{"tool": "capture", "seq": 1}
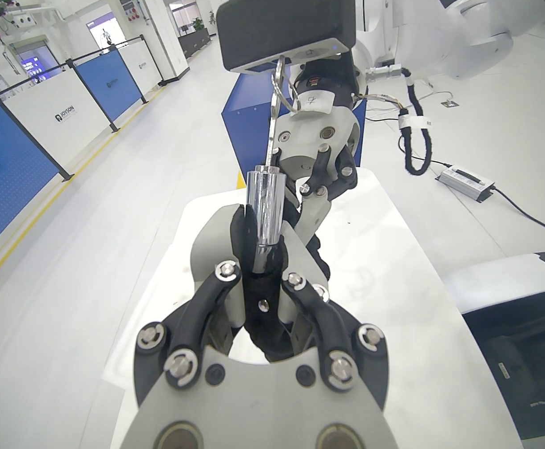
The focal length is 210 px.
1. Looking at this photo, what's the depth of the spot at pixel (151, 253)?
141.4 centimetres
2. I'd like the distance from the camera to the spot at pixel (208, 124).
277.2 centimetres
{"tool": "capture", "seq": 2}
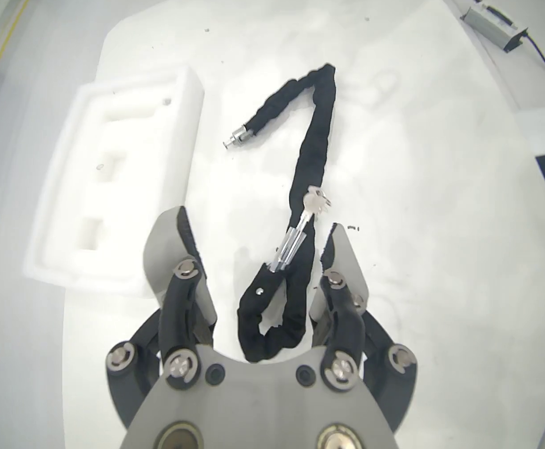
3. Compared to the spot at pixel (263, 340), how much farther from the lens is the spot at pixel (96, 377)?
3.7 centimetres
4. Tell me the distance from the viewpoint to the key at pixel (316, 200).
22.4 centimetres
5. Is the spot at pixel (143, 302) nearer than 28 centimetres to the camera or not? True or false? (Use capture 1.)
False
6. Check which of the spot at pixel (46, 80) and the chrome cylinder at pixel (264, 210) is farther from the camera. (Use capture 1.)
The spot at pixel (46, 80)
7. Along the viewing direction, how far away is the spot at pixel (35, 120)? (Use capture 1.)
227.3 centimetres
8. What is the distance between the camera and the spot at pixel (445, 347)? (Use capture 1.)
32.0 centimetres
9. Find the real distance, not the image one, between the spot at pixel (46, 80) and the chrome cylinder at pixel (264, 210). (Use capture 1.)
423.9 centimetres
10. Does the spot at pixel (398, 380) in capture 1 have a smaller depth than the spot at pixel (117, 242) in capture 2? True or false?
False
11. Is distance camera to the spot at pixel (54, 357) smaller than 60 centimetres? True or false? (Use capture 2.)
True
